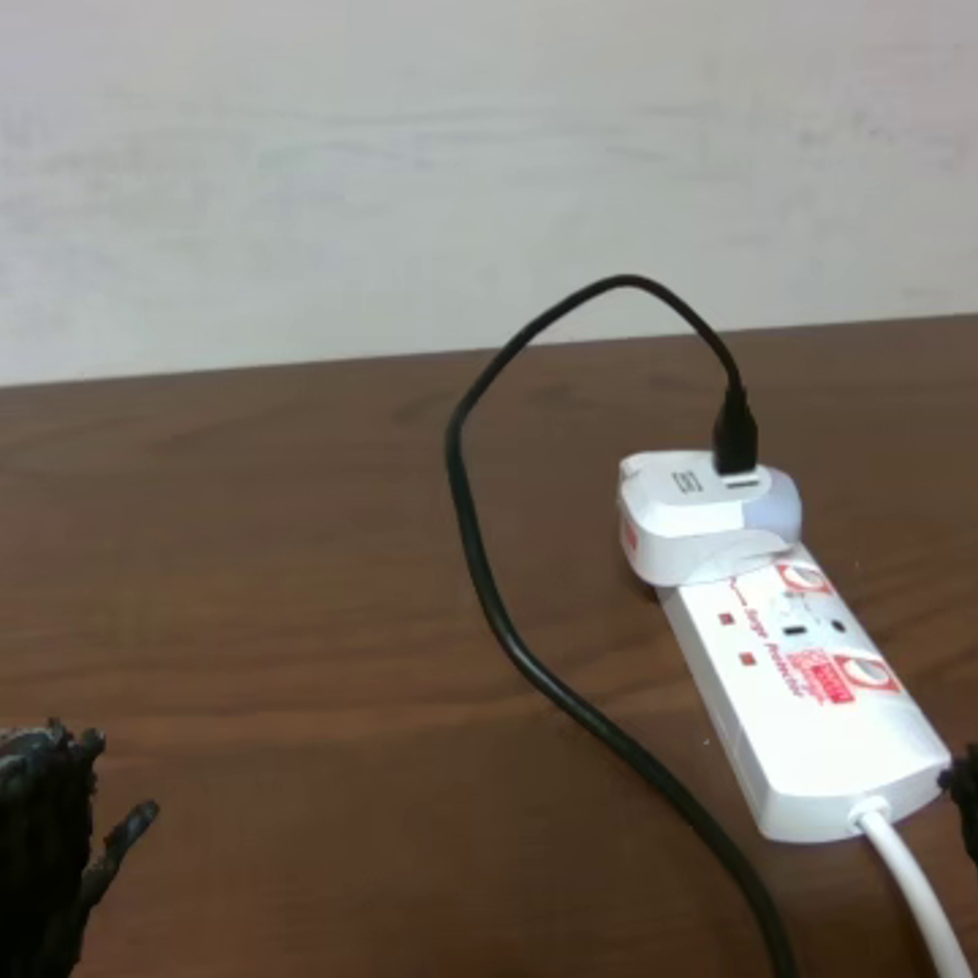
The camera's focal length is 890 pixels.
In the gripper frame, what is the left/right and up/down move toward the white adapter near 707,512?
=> It's 3.0 in to the right and 3.2 in down in the gripper's frame.
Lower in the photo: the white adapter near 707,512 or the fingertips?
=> The fingertips are lower in the photo.
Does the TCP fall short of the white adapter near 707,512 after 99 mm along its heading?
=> yes
